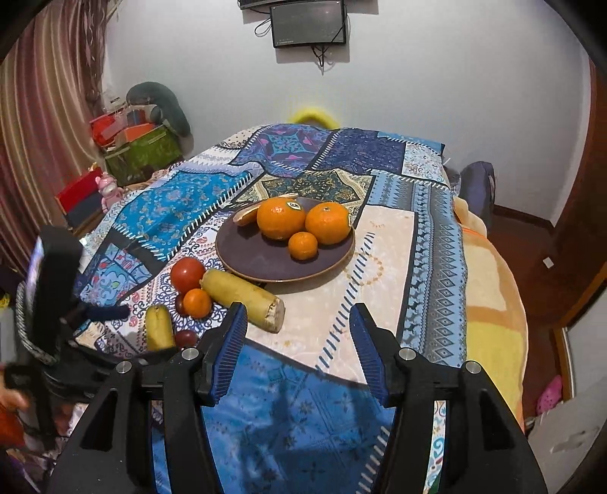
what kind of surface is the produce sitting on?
It's on a surface covered with a patchwork-patterned cloth, mostly blue and cream.
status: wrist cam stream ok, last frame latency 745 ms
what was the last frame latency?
The last frame latency was 745 ms.
What's the depth to the spot located at (x=246, y=216)? (Unit: inches) Digits only.
12.9
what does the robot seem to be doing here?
Sorting or moving fruit and vegetables
Distance from camera: which is greater, the dark round plate located at (x=266, y=266) or the spot at (x=367, y=120)?
spot at (x=367, y=120)
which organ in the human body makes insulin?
The pancreas
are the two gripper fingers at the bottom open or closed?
Open, nothing between them
